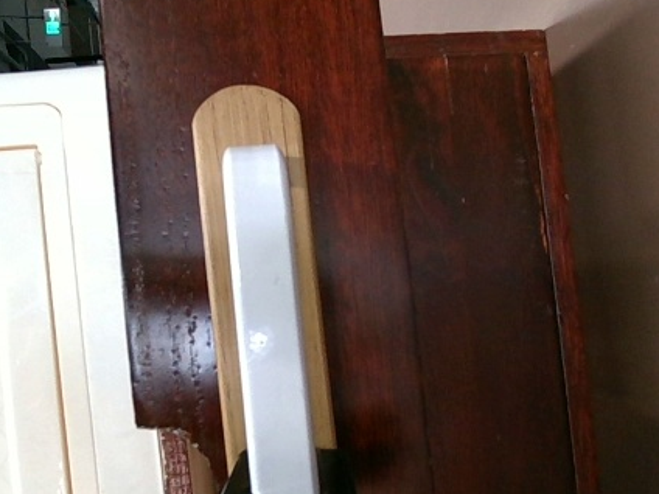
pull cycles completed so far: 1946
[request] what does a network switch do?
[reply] It connects devices on a local network and forwards data to the right one.
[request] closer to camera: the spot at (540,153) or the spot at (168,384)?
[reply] the spot at (168,384)
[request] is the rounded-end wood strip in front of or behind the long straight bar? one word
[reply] Behind
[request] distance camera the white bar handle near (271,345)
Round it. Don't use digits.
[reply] thirteen centimetres
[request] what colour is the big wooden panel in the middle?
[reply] It's a dark reddish brown.
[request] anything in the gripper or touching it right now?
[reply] Can't tell for sure, only some dark parts show at the bottom edge by the lower end of the long bar.
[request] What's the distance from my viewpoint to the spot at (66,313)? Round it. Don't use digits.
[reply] twenty-seven centimetres
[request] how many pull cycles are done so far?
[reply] 1946 pull cycles
